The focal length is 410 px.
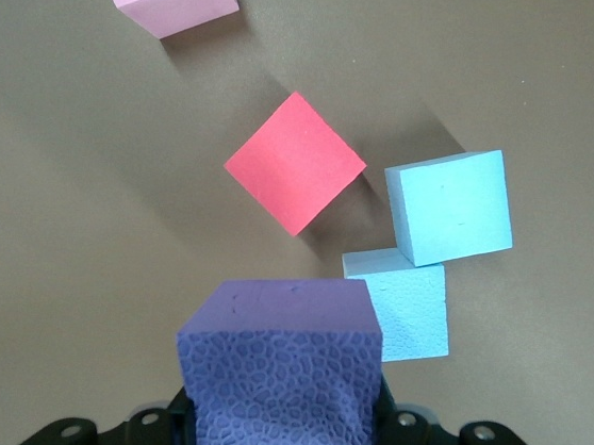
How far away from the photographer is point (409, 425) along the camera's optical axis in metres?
0.109

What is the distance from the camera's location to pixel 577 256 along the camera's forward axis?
0.985ft

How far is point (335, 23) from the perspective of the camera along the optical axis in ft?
0.950

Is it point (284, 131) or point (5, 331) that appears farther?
point (5, 331)

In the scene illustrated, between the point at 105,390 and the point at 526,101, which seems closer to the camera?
the point at 526,101

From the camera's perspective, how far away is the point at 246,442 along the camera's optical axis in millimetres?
127

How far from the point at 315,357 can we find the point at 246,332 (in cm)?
2.2

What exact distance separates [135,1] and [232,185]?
0.417 ft

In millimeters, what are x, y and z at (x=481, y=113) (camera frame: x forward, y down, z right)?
(291, -78, 132)

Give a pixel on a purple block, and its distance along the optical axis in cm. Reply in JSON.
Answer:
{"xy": [280, 384], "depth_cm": 12.4}

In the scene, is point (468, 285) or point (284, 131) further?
point (468, 285)

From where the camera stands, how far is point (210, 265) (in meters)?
0.318

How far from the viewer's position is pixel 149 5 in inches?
9.83

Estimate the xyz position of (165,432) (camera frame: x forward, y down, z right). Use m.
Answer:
(0.107, 0.055, -0.035)

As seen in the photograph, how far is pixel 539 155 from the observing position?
0.958 ft

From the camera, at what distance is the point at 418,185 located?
0.242m

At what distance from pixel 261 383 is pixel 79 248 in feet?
0.835

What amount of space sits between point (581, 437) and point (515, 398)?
0.066m
